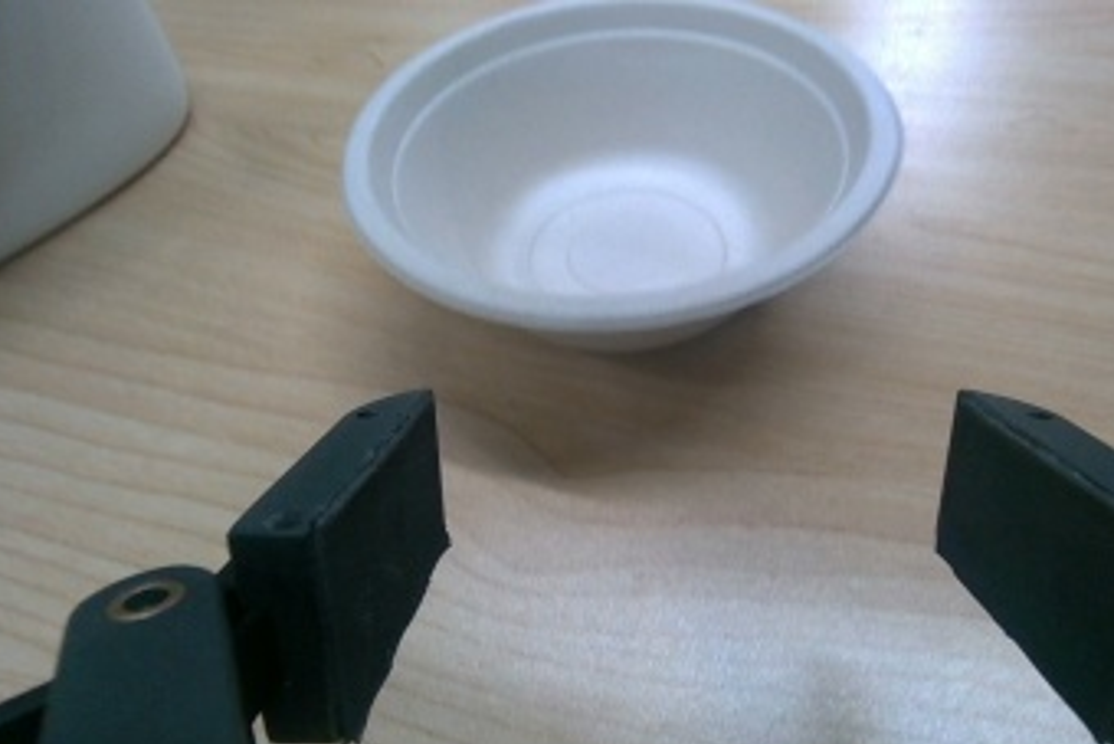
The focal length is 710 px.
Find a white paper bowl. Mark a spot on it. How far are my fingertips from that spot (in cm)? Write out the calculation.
Where the fingertips would meet: pixel (683, 447), depth ≈ 11.2 cm
White paper bowl: pixel (620, 158), depth ≈ 22.6 cm
Forward = object depth − fingertip depth = 22.6 − 11.2 = 11.4 cm
Right of the fingertips ≈ -1.1 cm
Down from the fingertips ≈ -8.3 cm
Total distance = √(forward² + right² + down²) = √(11.4² + (-1.1)² + (-8.3)²) = 14.1 cm
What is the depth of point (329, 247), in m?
0.22
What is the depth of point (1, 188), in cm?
21.6
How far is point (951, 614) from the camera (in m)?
0.14
